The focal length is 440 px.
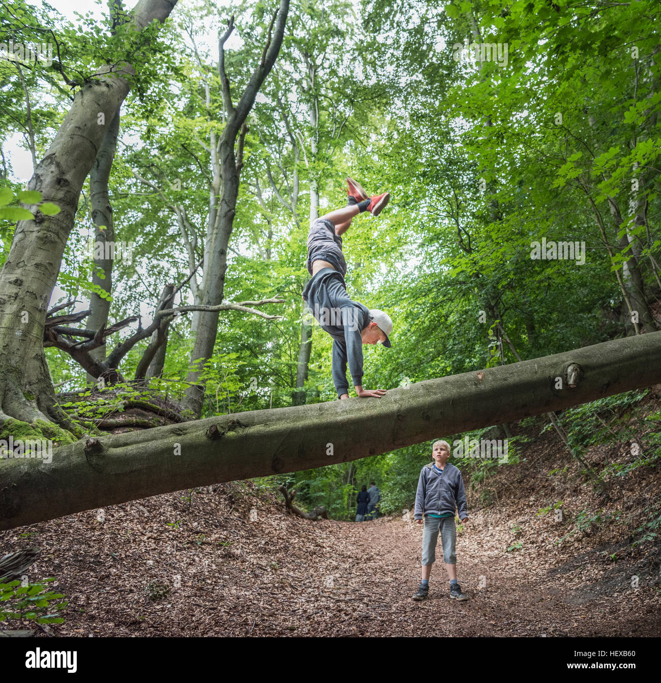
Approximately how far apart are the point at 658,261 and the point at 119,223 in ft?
67.6

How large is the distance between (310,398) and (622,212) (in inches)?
383

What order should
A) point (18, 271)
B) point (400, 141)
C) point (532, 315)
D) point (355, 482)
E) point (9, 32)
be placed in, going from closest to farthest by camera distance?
point (18, 271) < point (9, 32) < point (532, 315) < point (400, 141) < point (355, 482)

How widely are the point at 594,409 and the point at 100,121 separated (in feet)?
24.0

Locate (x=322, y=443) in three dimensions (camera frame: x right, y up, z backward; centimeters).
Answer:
(-5, -61, -260)

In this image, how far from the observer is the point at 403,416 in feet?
8.76

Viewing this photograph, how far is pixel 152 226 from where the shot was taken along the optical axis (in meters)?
21.2

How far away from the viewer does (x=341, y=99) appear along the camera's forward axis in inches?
687

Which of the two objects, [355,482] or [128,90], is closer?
[128,90]

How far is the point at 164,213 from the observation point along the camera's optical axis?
20.6 m

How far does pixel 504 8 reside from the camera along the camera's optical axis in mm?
4219

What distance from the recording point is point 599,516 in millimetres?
6078

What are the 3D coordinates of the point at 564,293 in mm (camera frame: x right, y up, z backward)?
(4957, 1012, -9211)

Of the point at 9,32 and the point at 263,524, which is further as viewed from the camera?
the point at 263,524

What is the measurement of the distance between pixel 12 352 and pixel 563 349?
31.5 ft

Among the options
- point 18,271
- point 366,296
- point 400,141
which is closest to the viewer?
point 18,271

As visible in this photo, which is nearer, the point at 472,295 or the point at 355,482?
the point at 472,295

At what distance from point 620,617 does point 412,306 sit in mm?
7900

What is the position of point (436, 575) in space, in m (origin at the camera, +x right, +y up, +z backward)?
(1.52, -3.38, -6.29)

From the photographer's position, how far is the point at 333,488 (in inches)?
703

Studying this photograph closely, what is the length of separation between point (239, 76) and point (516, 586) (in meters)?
18.6

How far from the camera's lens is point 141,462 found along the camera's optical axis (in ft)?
8.21

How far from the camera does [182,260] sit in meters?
23.0
